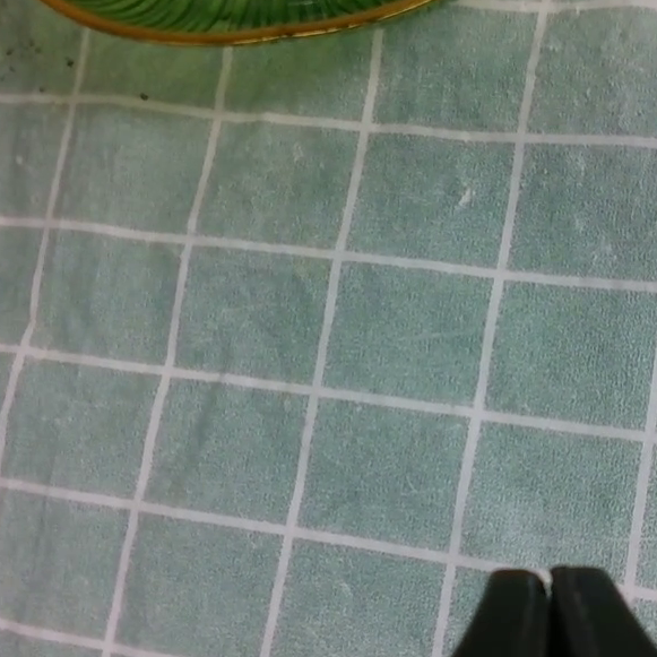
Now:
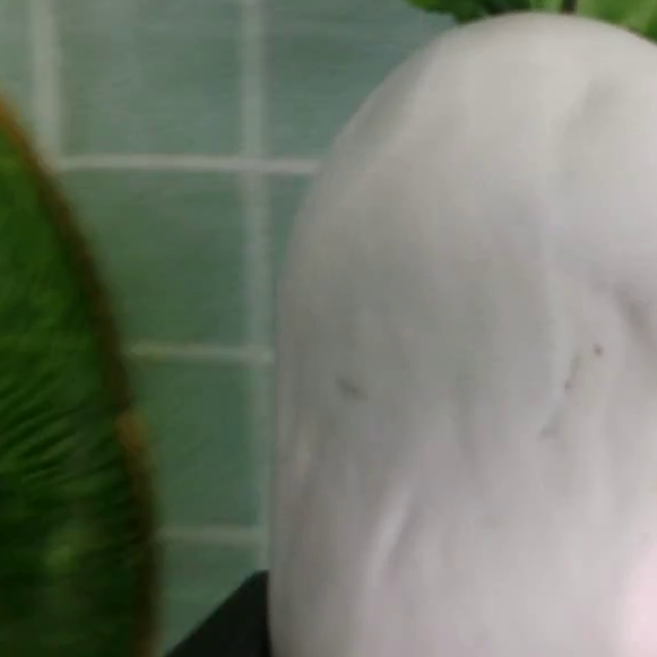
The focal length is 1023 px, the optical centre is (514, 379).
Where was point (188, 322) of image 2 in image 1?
out of view
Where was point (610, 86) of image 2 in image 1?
out of view
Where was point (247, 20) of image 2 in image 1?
out of view
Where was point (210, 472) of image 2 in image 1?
out of view
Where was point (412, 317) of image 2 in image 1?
out of view
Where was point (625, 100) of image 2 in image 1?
out of view
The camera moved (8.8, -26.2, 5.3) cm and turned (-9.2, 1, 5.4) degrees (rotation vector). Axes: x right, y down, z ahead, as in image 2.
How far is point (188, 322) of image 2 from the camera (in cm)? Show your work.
In image 1: out of view, so can't triangulate
Estimated depth ≈ 22.1 cm
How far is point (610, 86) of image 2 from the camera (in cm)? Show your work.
In image 1: out of view, so can't triangulate
Estimated depth ≈ 9.6 cm
